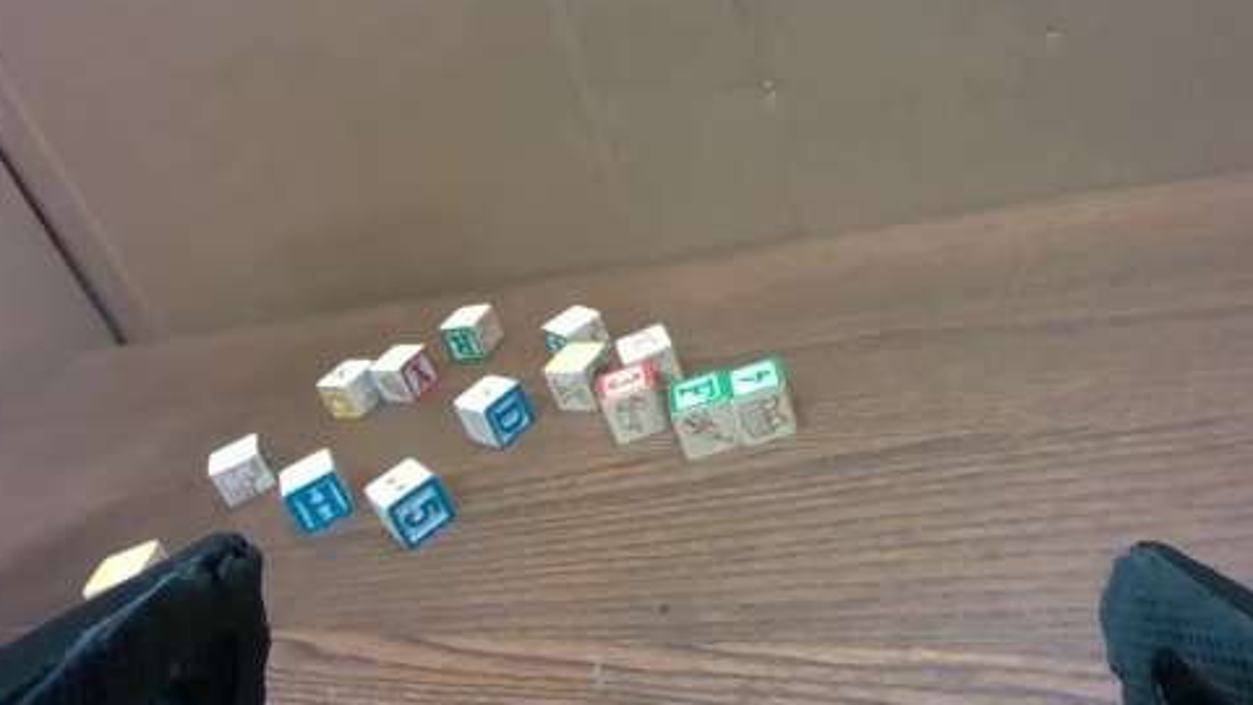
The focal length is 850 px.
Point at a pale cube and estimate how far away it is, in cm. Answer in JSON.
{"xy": [635, 406], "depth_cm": 46.4}
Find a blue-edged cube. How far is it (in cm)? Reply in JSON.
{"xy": [408, 500], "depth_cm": 44.0}
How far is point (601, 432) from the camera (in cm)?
49.1
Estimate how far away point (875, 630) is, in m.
0.312
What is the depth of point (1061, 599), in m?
0.300
